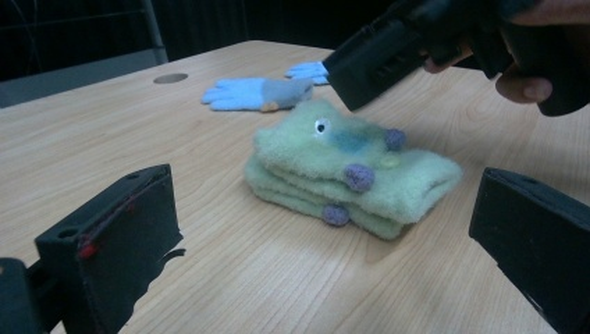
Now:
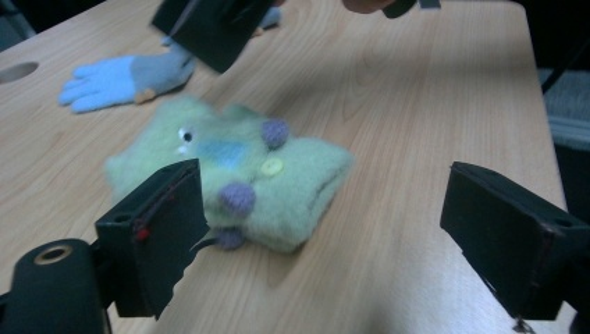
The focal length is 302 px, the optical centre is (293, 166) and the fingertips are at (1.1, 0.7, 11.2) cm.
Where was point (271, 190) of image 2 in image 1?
[388, 177]
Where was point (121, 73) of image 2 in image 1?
[254, 88]
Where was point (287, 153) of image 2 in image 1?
[403, 156]
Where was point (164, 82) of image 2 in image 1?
[289, 100]
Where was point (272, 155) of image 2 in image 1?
[390, 153]
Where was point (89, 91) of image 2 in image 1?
[227, 96]
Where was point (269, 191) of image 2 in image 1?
[386, 177]
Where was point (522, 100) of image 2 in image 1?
out of view
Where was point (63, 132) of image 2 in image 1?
[202, 121]
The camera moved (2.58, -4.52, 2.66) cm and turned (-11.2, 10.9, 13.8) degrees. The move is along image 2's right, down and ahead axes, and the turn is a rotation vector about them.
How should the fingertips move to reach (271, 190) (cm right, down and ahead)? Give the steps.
Same point in image 1: (388, 177)
Lens distortion: small
Corrected for the turn = (388, 177) rotated by (11.2, -10.9, -13.8) degrees = (322, 103)
Shift in y = 103 - 190 = -87 px
Pixels from centre = 103 - 166 = -63 px
Depth = (focal length × move down - pixels from centre × move ahead) / shift = (302 × (-4.52) - (-63) × 2.66) / (-87) = (-1365.04 - (-167.58)) / (-87) = -1197.46 / (-87) = 13.8 cm
Right of the camera = (x - centre x) × depth / focal length = (271 - 293) × 13.8 / 302 = -1.0 cm
Down from the camera = (y - centre y) × depth / focal length = (190 - 166) × 13.8 / 302 = 1.1 cm
Offset = (right, down, depth) - fingertips = (-1.0, 1.1, 13.8) - (1.1, 0.7, 11.2) = (-2.1, 0.4, 2.6) cm
Between the fingers? no
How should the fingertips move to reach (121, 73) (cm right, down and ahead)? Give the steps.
Same point in image 1: (254, 88)
Lens distortion: small
Corrected for the turn = (254, 88) rotated by (11.2, -10.9, -13.8) degrees = (161, 36)
Shift in x = 161 - 121 = 40 px
Pixels from centre = 161 - 293 = -132 px
Depth = (focal length × move right - pixels from centre × move ahead) / shift = (302 × 2.58 - (-132) × 2.66) / 40 = (779.16 - (-351.12)) / 40 = 1130.28 / 40 = 28.3 cm
Right of the camera ≈ -16.3 cm
Down from the camera ≈ -8.8 cm
Offset = (right, down, depth) - fingertips = (-16.3, -8.8, 28.3) - (1.1, 0.7, 11.2) = (-17.4, -9.5, 17.1) cm
Between the fingers? no
